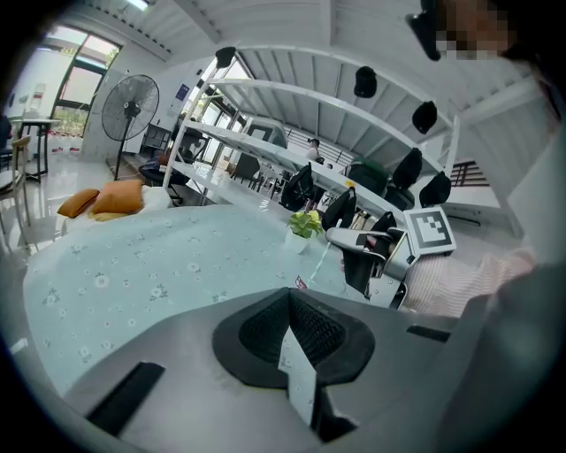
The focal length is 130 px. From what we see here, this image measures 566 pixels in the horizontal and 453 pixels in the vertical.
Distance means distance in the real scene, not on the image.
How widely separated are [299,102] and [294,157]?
50.7cm

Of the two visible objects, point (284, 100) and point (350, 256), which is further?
point (284, 100)

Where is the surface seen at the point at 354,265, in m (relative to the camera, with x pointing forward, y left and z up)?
(0.236, -0.133, -0.080)

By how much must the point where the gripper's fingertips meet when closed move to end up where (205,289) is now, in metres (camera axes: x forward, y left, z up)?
(0.074, 0.136, -0.051)

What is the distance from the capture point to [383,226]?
58.7 cm

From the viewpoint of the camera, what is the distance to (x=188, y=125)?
0.791m

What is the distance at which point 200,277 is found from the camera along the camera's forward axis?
199 mm

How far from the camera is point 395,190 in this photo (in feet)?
2.533

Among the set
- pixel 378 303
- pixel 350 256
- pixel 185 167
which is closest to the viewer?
pixel 378 303

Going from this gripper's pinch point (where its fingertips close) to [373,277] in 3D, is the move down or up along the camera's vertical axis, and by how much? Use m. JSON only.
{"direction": "down", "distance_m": 0.035}

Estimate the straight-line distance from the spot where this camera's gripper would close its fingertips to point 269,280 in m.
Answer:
0.188

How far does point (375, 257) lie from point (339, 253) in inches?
23.06

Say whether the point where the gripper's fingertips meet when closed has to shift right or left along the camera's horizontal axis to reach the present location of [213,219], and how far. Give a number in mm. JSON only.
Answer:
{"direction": "left", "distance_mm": 240}

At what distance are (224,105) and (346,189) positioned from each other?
6047 mm

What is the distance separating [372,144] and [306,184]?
0.716m

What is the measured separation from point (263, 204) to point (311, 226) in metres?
0.651

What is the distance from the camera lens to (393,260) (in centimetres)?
15.9

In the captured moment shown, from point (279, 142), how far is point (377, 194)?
809 millimetres

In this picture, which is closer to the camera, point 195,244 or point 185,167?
point 195,244

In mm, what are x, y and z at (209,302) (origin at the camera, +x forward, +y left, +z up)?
(168, 114, -116)

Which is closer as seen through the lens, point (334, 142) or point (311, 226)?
point (311, 226)

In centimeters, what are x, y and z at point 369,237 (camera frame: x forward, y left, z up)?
(19.2, -13.3, -2.0)

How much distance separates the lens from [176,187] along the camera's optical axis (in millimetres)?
1550

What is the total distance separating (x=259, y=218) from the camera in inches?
24.17

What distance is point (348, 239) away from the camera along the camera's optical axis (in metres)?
0.211

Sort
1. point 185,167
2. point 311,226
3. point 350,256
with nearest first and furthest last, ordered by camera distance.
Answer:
point 350,256 → point 311,226 → point 185,167

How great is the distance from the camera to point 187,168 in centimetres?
91.9
